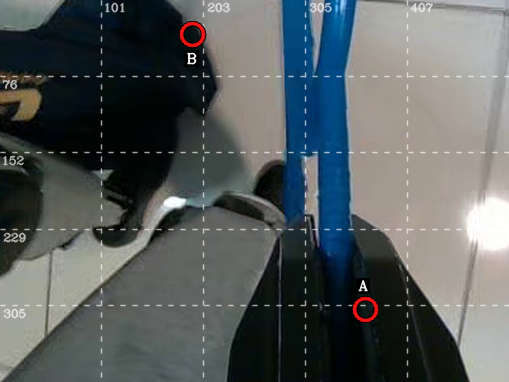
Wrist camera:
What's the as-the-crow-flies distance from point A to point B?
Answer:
62.3cm
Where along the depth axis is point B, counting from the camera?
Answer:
64.9cm
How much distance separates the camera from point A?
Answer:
7.5cm
